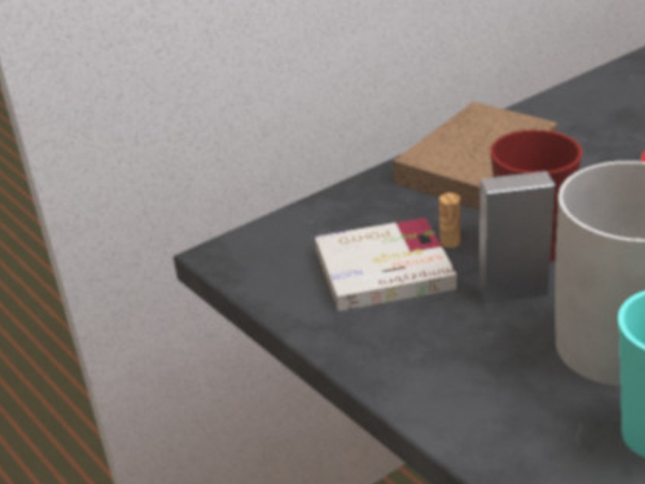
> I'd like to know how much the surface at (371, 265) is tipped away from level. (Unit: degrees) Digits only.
0
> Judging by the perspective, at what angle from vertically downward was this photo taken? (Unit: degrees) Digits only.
57
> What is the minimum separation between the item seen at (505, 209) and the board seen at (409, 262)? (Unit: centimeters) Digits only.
2.0
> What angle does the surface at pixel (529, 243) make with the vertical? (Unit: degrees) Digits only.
0
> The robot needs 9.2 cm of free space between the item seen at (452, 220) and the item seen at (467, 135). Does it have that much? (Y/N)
N
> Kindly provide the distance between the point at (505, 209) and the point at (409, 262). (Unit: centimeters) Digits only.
11.7
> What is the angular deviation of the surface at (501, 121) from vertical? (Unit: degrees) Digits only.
90
